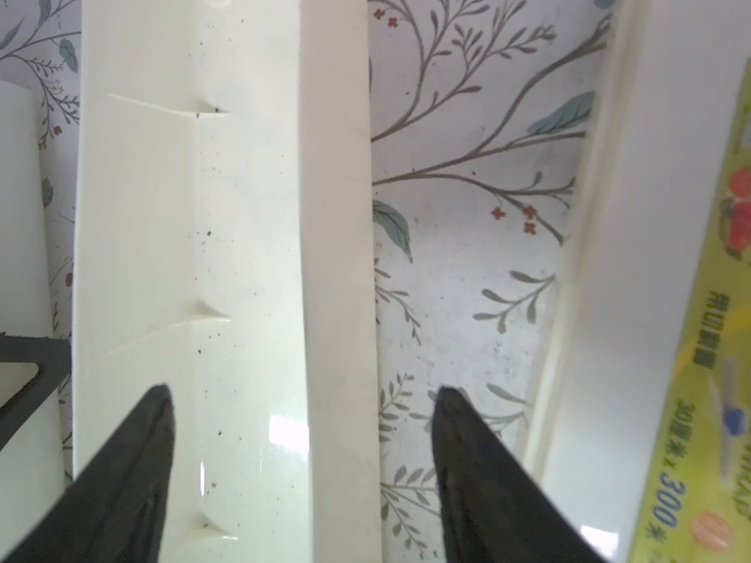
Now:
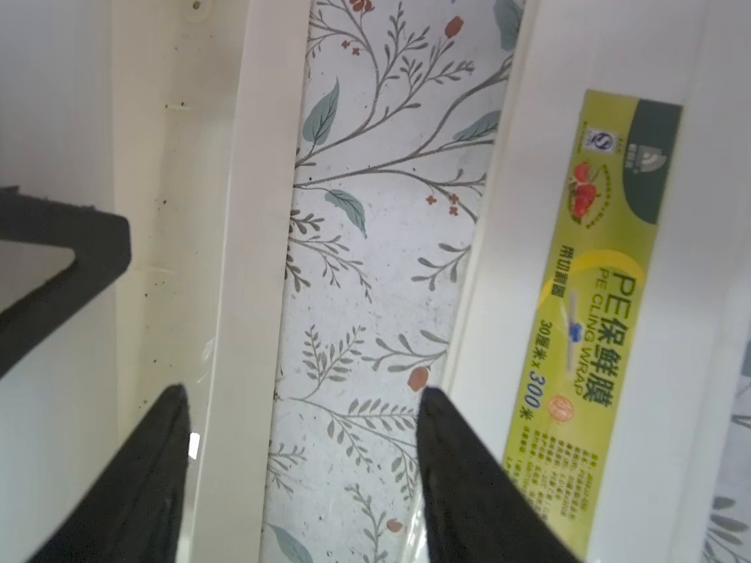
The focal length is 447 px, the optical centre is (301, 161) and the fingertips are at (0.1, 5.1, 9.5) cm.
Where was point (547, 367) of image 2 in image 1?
[688, 468]
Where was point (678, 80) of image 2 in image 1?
out of view
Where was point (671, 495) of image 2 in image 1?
out of view
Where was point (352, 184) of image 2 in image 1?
[392, 193]
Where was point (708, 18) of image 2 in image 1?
out of view
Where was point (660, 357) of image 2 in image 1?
out of view
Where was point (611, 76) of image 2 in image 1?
out of view
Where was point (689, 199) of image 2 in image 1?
out of view
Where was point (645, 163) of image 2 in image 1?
out of view
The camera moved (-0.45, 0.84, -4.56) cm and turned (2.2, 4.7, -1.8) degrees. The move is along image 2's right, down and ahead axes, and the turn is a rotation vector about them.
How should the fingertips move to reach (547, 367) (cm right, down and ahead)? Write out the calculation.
Same point in image 1: (688, 468)
Lens distortion: small
Corrected for the turn = (688, 468) rotated by (-2.2, -4.7, 1.8) degrees = (628, 484)
Shift in y = 484 - 367 = 117 px
Pixels from centre = 484 - 161 = 323 px
Depth = (focal length × move down - pixels from centre × move ahead) / shift = (447 × 0.84 - 323 × (-4.56)) / 117 = (375.48 - (-1472.88)) / 117 = 1848.36 / 117 = 15.8 cm
Right of the camera ≈ 8.7 cm
Down from the camera ≈ 6.8 cm
Offset = (right, down, depth) - fingertips = (8.7, 6.8, 15.8) - (0.1, 5.1, 9.5) = (8.6, 1.7, 6.3) cm
Between the fingers? no
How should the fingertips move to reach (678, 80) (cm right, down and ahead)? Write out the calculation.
Same point in image 1: out of view, so can't triangulate
Depth ≈ 15.4 cm
Right of the camera ≈ 13.0 cm
Down from the camera ≈ -2.6 cm
Offset = (right, down, depth) - fingertips = (13.0, -2.6, 15.4) - (0.1, 5.1, 9.5) = (12.9, -7.7, 5.9) cm
Between the fingers? no
